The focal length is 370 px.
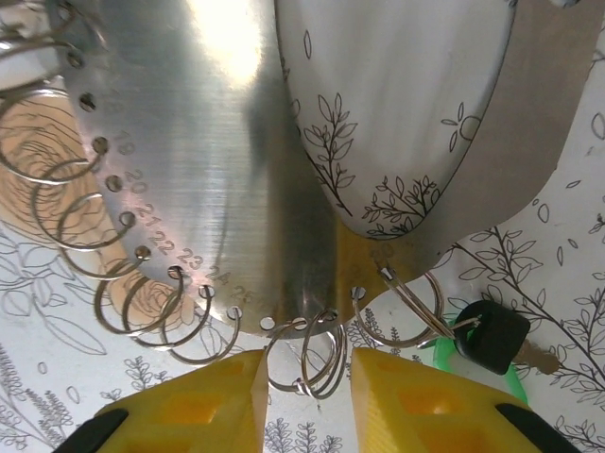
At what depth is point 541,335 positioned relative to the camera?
108 mm

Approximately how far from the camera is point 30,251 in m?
0.103

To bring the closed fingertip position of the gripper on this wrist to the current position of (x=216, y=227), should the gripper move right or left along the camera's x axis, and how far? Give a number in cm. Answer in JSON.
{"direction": "left", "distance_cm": 2.5}

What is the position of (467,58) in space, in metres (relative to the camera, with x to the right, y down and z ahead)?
(0.037, -0.038, 0.084)

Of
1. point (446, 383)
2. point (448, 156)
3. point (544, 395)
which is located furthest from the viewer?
point (544, 395)

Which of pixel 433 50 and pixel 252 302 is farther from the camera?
pixel 252 302

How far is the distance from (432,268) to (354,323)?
28mm

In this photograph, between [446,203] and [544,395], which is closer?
[446,203]

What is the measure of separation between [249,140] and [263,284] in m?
0.040

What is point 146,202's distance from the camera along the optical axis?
0.097 m

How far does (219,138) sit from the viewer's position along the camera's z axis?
0.299ft

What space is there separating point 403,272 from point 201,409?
60 millimetres

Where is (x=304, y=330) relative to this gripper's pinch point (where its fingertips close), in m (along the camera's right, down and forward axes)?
(-0.001, -0.005, 0.013)

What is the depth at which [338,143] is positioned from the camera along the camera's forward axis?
91mm

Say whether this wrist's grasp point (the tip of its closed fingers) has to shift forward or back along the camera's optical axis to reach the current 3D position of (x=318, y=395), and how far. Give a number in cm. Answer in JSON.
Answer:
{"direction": "forward", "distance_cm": 2.3}

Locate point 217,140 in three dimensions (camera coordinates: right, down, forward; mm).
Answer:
(-22, -21, 91)

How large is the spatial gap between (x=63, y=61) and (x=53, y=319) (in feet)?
0.242

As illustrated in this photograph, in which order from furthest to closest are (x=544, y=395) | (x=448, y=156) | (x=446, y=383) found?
(x=544, y=395)
(x=448, y=156)
(x=446, y=383)

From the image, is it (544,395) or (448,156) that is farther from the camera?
(544,395)

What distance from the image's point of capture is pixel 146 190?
0.315 ft

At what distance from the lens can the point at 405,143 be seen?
0.091 metres

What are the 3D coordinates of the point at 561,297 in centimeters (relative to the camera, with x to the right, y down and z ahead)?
(7.3, 2.0, 10.4)

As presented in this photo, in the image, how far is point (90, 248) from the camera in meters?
0.101

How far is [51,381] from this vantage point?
118 millimetres

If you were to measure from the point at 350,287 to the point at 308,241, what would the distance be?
17 millimetres

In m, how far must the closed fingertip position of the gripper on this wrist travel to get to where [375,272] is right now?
0.030
